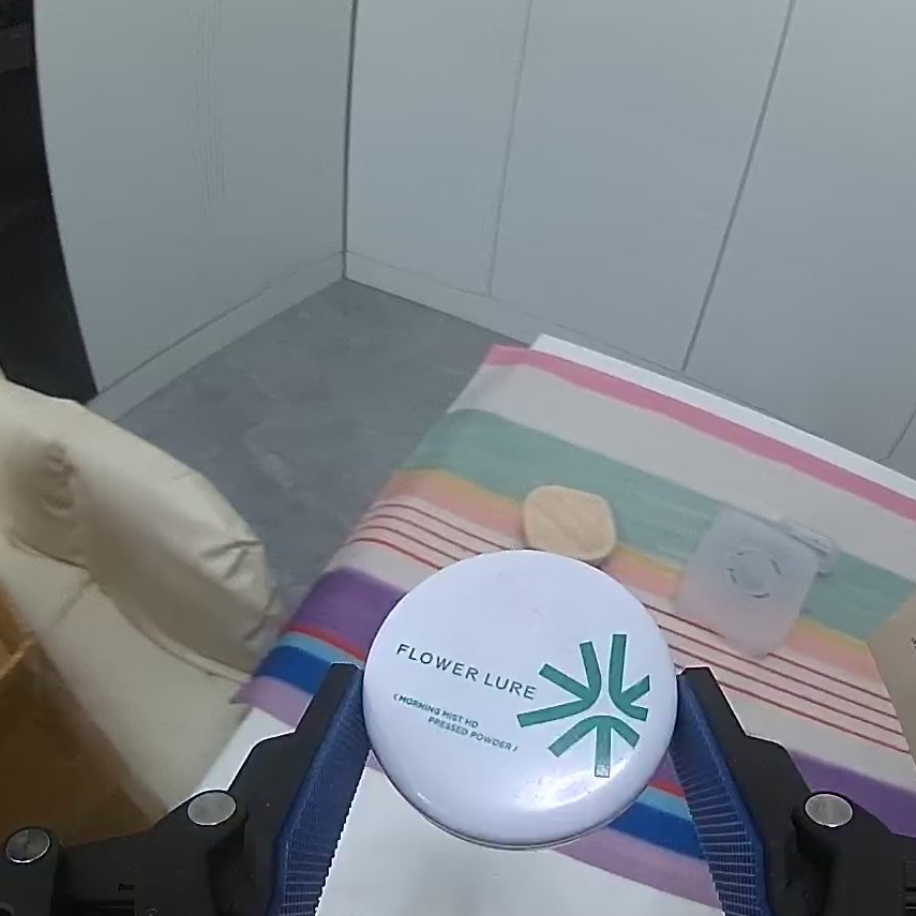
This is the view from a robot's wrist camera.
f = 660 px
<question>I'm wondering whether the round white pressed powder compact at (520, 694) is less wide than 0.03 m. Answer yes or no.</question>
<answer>No</answer>
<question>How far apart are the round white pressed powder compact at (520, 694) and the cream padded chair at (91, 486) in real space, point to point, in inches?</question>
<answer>14.6 in</answer>
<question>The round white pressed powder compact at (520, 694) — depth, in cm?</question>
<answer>10.8 cm</answer>
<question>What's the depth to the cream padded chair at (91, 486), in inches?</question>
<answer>14.1 in</answer>
